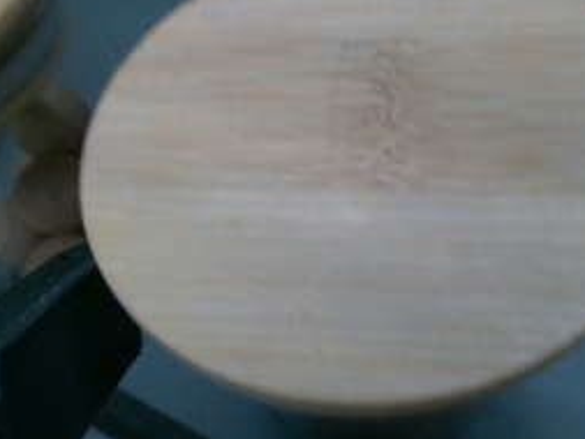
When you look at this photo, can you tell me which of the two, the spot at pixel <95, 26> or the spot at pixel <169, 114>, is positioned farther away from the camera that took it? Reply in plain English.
I'd go with the spot at pixel <95, 26>.

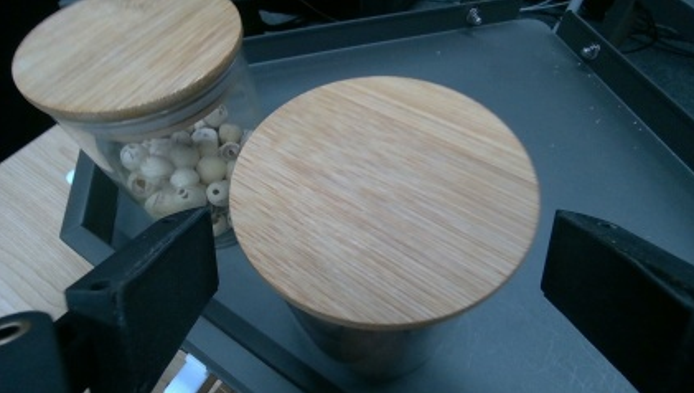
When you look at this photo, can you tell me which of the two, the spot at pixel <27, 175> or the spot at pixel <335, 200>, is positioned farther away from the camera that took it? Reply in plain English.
I'd go with the spot at pixel <27, 175>.

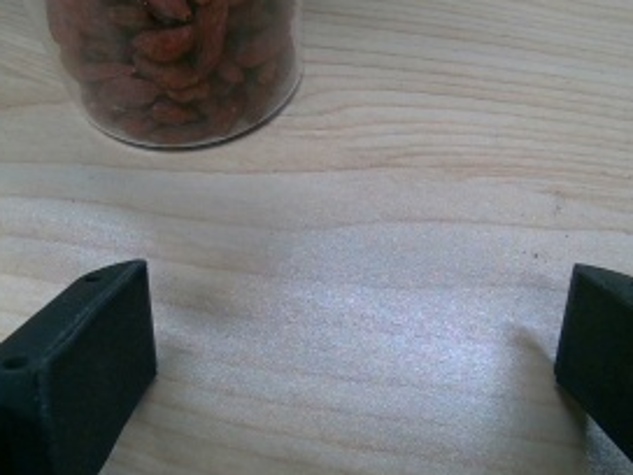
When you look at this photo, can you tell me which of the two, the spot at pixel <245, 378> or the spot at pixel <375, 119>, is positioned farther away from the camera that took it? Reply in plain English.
I'd go with the spot at pixel <375, 119>.

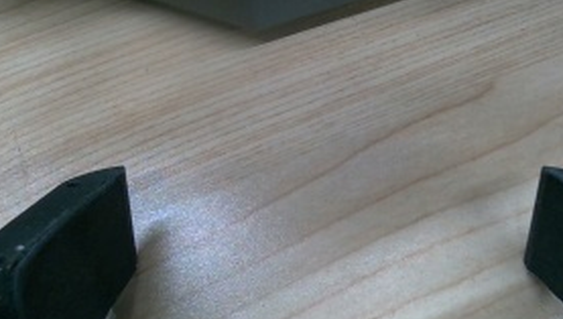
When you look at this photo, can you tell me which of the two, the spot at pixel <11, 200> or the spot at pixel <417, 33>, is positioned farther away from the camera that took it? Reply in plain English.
I'd go with the spot at pixel <417, 33>.

